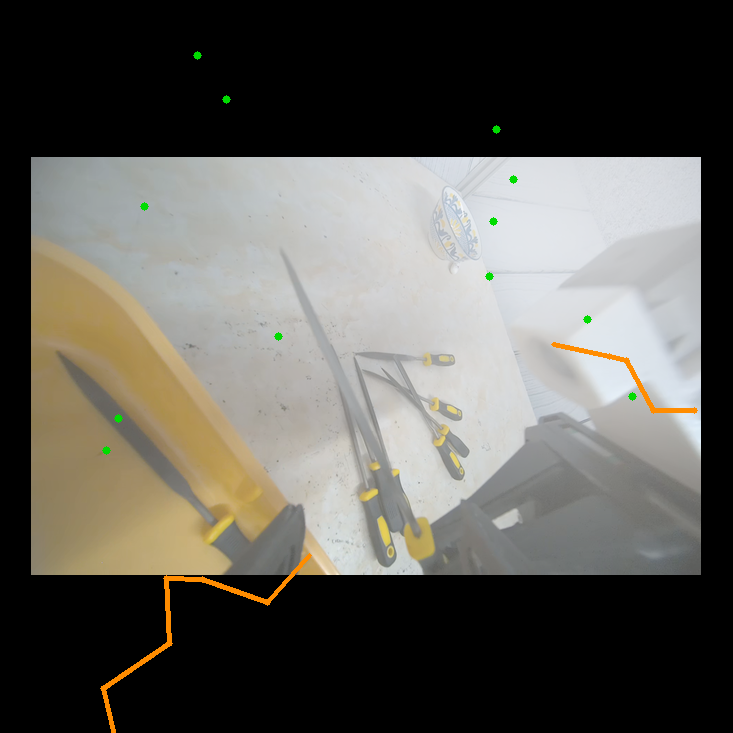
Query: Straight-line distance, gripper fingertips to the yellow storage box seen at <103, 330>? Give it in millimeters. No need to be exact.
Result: ~143 mm.
